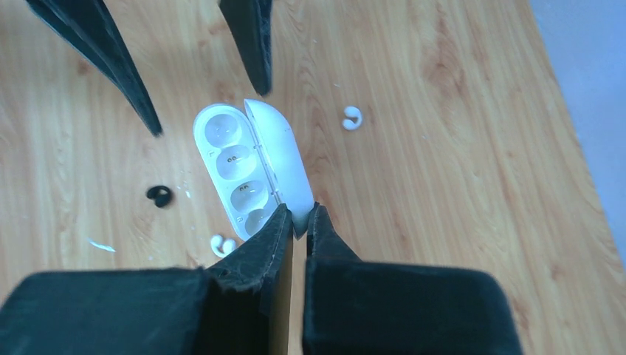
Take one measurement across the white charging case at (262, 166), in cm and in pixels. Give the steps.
Actual size ~ 3.9 cm
Edges: (215, 186), (299, 152)
Size in pixels = sqrt((299 - 215)**2 + (186 - 152)**2) = 91 px
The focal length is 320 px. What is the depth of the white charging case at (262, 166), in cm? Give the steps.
Depth = focal length * actual size / size in pixels = 320 * 3.9 / 91 = 13.7 cm
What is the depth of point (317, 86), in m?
0.392
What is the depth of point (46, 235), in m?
0.340
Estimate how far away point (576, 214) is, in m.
0.390
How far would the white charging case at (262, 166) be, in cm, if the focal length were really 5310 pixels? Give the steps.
Depth = focal length * actual size / size in pixels = 5310 * 3.9 / 91 = 227.6 cm
